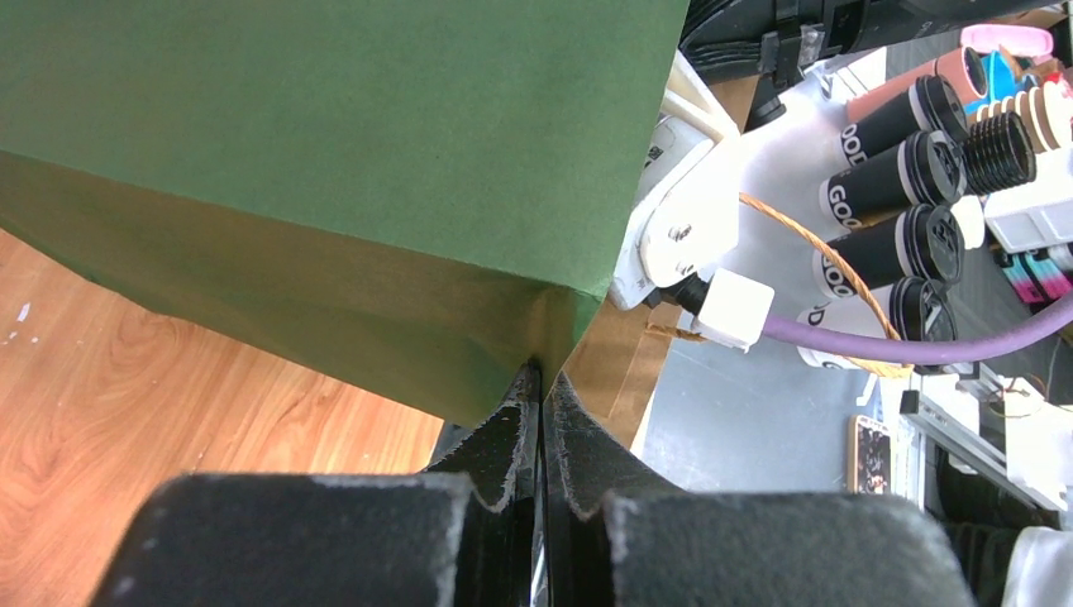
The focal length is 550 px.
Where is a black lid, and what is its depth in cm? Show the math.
Location: (933, 233)
Edges: (934, 208), (934, 280)
Size in the image = 280 - 208 = 72 px
True size ≈ 7.1 cm
Depth = focal length · true size / size in the image = 550 · 7.1 / 72 = 54.2 cm
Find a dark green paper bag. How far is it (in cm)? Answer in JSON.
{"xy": [333, 171], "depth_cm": 10.9}
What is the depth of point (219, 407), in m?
0.282
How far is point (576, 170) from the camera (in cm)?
9.7
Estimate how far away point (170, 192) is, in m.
0.117
